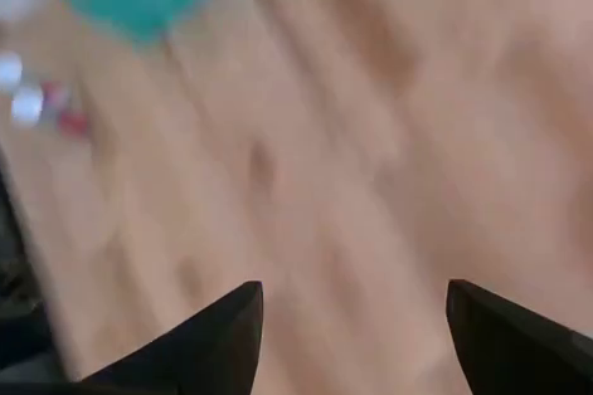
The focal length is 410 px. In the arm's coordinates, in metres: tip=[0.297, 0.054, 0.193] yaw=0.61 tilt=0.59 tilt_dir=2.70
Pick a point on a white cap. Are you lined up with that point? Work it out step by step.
White cap: pixel (29, 96)
Going straight down, the gripper lands at: (423, 289)
Gap right in the picture ≈ -0.315 m
Gap up in the picture ≈ 0.160 m
Picture right, in the arm's axes = (cos(yaw), sin(yaw)) = (cos(0.61), sin(0.61)) = (0.820, 0.573)
Picture up, in the arm's axes = (-sin(yaw), cos(yaw)) = (-0.573, 0.820)
Move = gap right × picture right + gap up × picture up = -0.315 × (0.820, 0.573) + 0.160 × (-0.573, 0.820) = (-0.350, -0.049) m
Goal = tip + move = (0.297, 0.054) + (-0.350, -0.049) = (-0.053, 0.005) m
Length of the move = √((-0.350)² + (-0.049)²) = 0.353 m
Lined up (within 0.02 m)? 0.353 ≥ 0.02, so no
